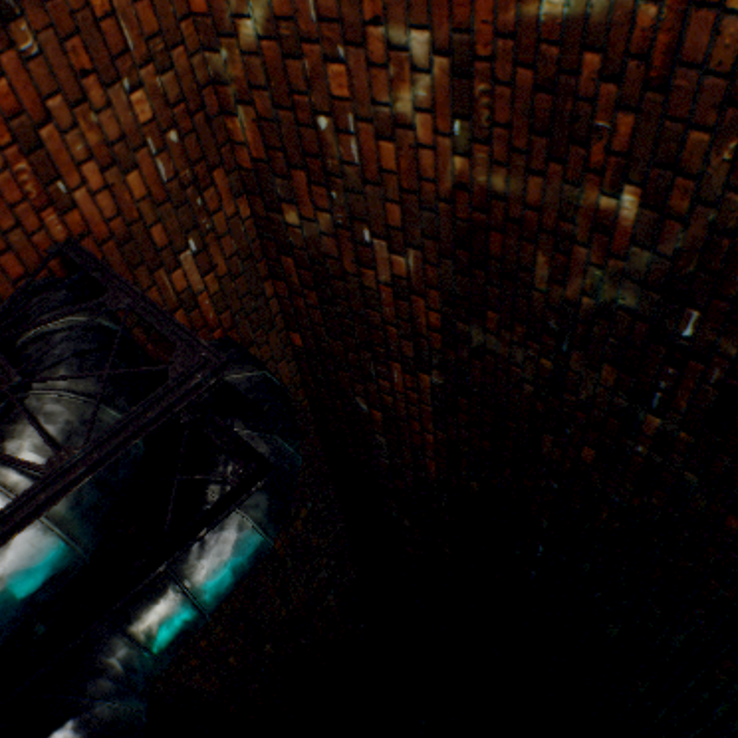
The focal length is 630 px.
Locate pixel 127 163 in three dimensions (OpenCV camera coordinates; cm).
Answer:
(-119, -100, 305)

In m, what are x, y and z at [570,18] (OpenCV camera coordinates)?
(0.59, -1.06, 2.15)

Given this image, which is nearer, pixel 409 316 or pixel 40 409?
pixel 40 409

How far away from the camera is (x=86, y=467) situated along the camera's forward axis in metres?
2.02

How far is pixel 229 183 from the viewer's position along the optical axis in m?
3.55

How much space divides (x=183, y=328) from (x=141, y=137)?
3.96ft

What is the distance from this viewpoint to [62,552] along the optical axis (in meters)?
2.22

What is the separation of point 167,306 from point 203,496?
1169 mm

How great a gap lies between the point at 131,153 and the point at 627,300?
2.31m

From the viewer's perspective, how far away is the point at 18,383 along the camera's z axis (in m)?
2.34

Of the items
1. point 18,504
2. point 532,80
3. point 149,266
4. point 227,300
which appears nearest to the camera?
point 18,504

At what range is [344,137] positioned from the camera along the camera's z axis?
3019mm

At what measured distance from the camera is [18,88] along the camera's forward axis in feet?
8.32

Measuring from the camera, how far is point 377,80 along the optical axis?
272cm

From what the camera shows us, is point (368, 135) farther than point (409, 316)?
No

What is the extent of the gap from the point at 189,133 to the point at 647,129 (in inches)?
82.7

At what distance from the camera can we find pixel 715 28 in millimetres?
1914

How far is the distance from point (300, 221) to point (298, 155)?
0.42 meters

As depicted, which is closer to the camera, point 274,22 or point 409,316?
point 274,22

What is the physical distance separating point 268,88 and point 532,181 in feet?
4.31

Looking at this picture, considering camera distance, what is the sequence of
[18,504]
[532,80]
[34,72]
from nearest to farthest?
[18,504] → [532,80] → [34,72]

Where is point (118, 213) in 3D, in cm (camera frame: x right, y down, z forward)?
(-128, -78, 312)

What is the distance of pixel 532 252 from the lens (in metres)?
2.84
